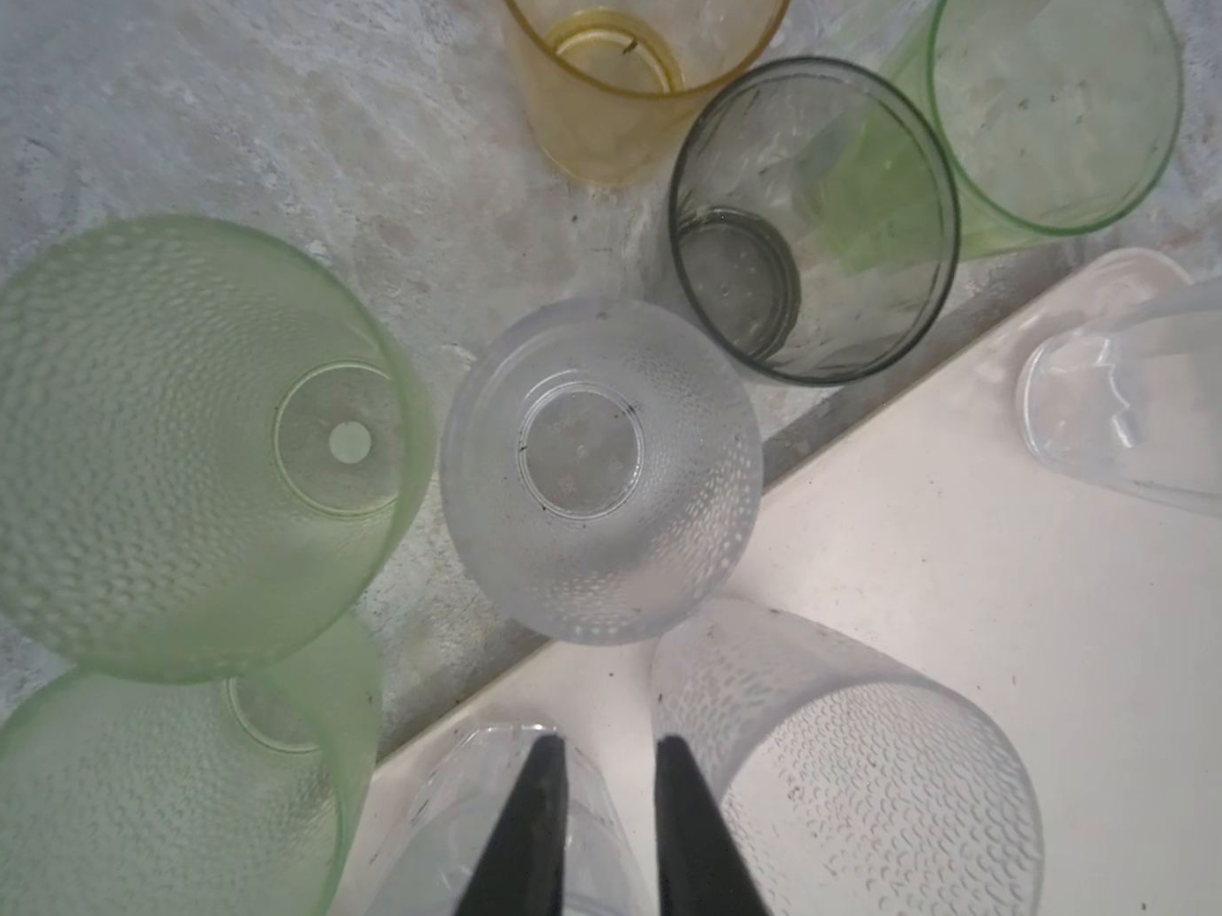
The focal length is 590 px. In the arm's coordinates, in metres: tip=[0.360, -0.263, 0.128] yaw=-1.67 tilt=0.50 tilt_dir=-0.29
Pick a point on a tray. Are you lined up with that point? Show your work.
Tray: pixel (1150, 636)
Spot straight below the gripper: (575, 585)
Gap right in the picture: about 0.236 m
Gap up in the picture: about -0.027 m
Picture right, in the arm's axes = (cos(yaw), sin(yaw)) = (cos(-1.67), sin(-1.67)) = (-0.099, -0.995)
Picture up, in the arm's axes = (-sin(yaw), cos(yaw)) = (0.995, -0.099)
Move = gap right * picture right + gap up * picture up = 0.236 * (-0.099, -0.995) + (-0.027) * (0.995, -0.099) = (-0.050, -0.232) m
Target = tip + move = (0.360, -0.263) + (-0.050, -0.232) = (0.310, -0.495) m
Length of the move = sqrt((-0.050)^2 + (-0.232)^2) = 0.237 m
Lined up (within 0.02 m)? 0.237 >= 0.02, so no
